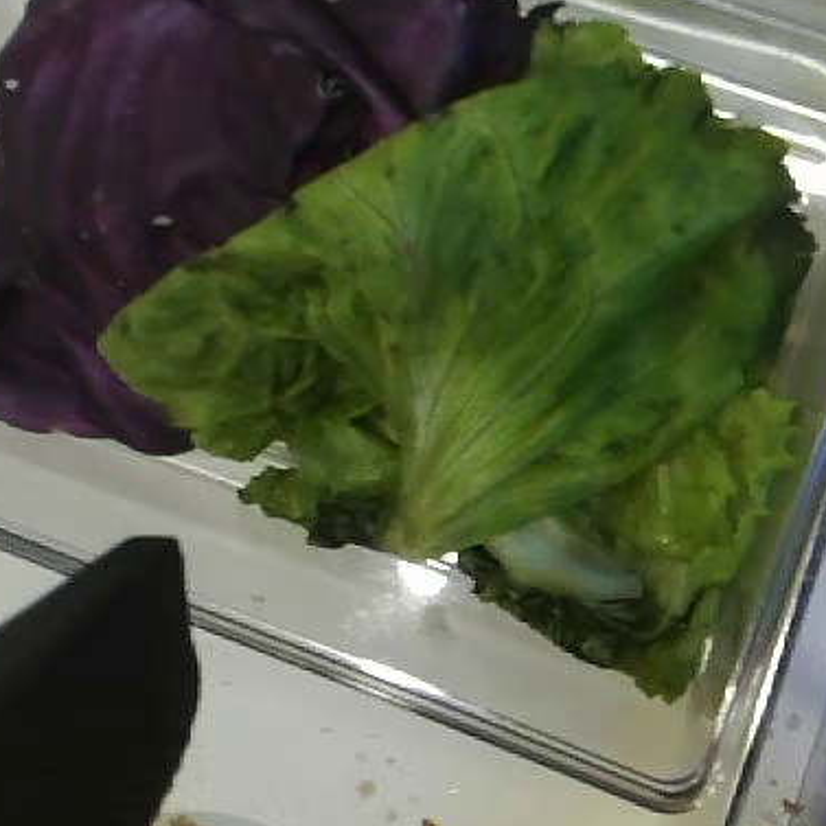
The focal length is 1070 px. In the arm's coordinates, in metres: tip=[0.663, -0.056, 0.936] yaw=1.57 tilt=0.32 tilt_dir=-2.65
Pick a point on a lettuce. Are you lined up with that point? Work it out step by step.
Lettuce: pixel (500, 305)
Spot straight below the gripper: (634, 457)
Offset right in the image: about -0.024 m
Offset up in the image: about 0.029 m
Image right, in the arm's axes = (cos(yaw), sin(yaw)) = (cos(1.57), sin(1.57)) = (0.001, 1.000)
Image up, in the arm's axes = (-sin(yaw), cos(yaw)) = (-1.000, 0.001)
Move = offset right * image right + offset up * image up = -0.024 * (0.001, 1.000) + 0.029 * (-1.000, 0.001) = (-0.029, -0.024) m
New position = tip + move = (0.663, -0.056) + (-0.029, -0.024) = (0.634, -0.080) m
Distance to move = sqrt((-0.029)^2 + (-0.024)^2) = 0.038 m
Lined up (within 0.02 m)? 0.038 >= 0.02, so no
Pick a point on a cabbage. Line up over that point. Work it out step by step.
Cabbage: pixel (128, 119)
Spot straight below the gripper: (634, 457)
Offset right in the image: about -0.094 m
Offset up in the image: about 0.061 m
Image right, in the arm's axes = (cos(yaw), sin(yaw)) = (cos(1.57), sin(1.57)) = (0.001, 1.000)
Image up, in the arm's axes = (-sin(yaw), cos(yaw)) = (-1.000, 0.001)
Move = offset right * image right + offset up * image up = -0.094 * (0.001, 1.000) + 0.061 * (-1.000, 0.001) = (-0.061, -0.094) m
New position = tip + move = (0.663, -0.056) + (-0.061, -0.094) = (0.602, -0.150) m
Distance to move = sqrt((-0.061)^2 + (-0.094)^2) = 0.112 m
Lined up before the move (within 0.02 m)? 0.112 >= 0.02, so no
